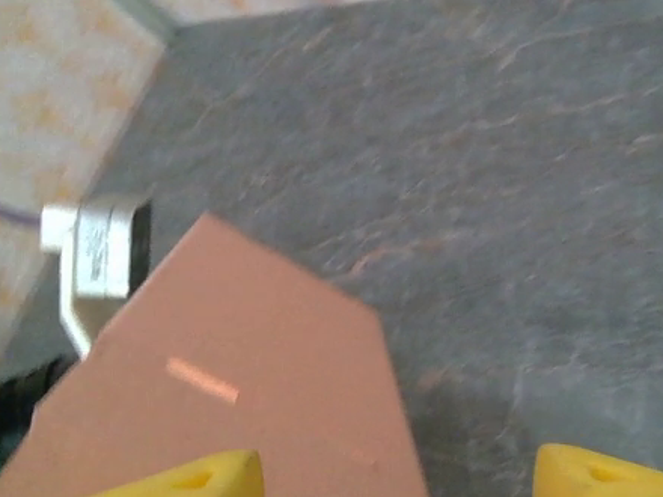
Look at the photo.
Prompt: I'd like to know which is nearer the camera: the box panel seen at (229, 363) or pixel (504, 29).
Response: The closer one is the box panel seen at (229, 363).

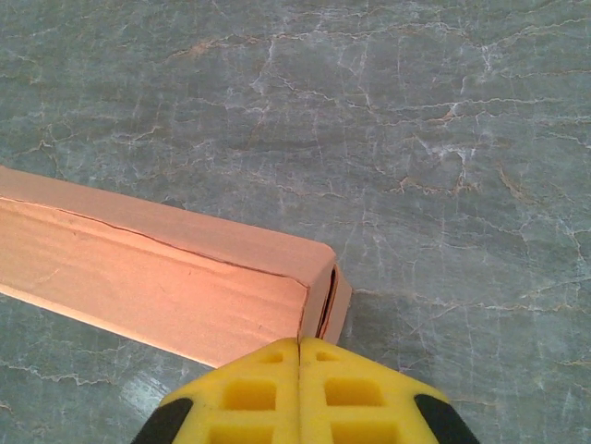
Prompt: I'd like to know which is nearer the camera: pixel (17, 180) or the box seen at (148, 278).
Response: The closer one is the box seen at (148, 278).

